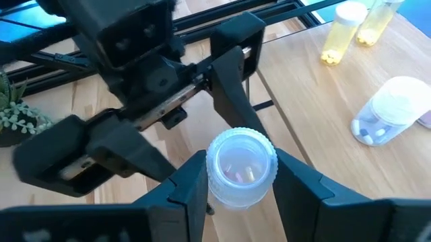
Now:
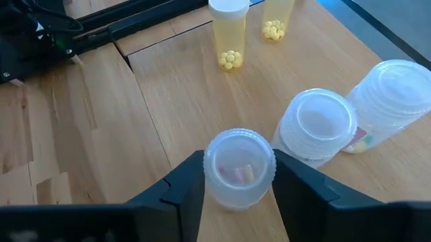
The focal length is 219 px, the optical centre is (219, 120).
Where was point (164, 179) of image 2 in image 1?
on the gripper
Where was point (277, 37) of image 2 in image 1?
[370, 42]
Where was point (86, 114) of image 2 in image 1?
hidden
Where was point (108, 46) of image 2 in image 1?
[195, 44]
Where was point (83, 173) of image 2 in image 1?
[177, 142]
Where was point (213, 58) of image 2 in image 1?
[316, 54]
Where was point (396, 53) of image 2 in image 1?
out of view
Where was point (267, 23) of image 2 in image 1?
[362, 31]
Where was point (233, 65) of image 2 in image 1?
[333, 61]
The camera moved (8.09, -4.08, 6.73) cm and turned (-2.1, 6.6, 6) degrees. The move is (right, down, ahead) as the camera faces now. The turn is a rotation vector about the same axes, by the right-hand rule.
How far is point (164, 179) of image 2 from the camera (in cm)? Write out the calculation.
Same point in image 1: it moves with the camera, so can't triangulate
Estimated depth ~ 7.3 cm
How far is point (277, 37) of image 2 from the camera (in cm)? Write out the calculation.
Same point in image 1: (370, 42)
Lens distortion: small
With the camera's turn undone = (370, 42) rotated by (2.1, -6.6, -6) degrees = (329, 25)
Parallax in x = 329 - 277 = 52 px
Pixels from centre = 329 - 219 = 110 px
Depth = (focal length * move right - pixels from centre * move ahead) / parallax = (219 * 8.09 - 110 * 6.73) / 52 = (1771.71 - 740.3) / 52 = 1031.41 / 52 = 19.8 cm
